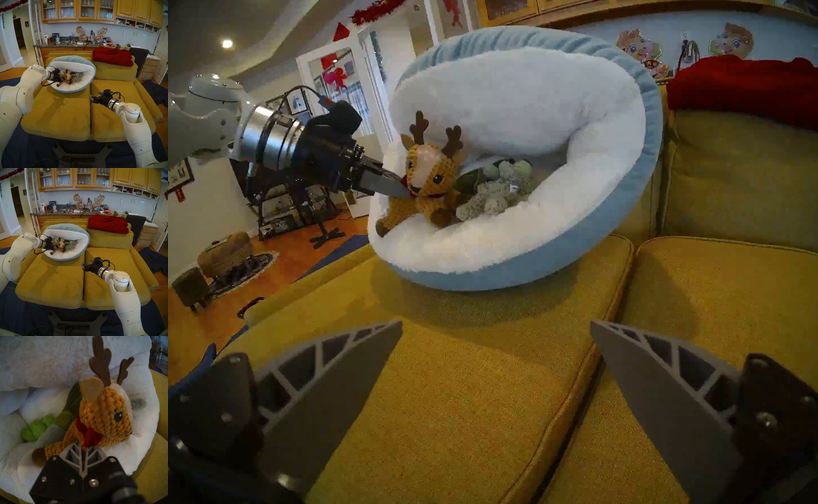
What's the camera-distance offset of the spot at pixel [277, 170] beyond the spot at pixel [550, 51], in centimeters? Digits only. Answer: 5.2
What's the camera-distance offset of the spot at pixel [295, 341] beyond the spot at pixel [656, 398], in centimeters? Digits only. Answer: 33.5
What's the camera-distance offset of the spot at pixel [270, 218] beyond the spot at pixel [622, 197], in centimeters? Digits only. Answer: 343.5
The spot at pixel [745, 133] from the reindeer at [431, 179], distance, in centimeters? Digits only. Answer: 53.2
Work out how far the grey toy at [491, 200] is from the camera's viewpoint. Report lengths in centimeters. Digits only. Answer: 35.8
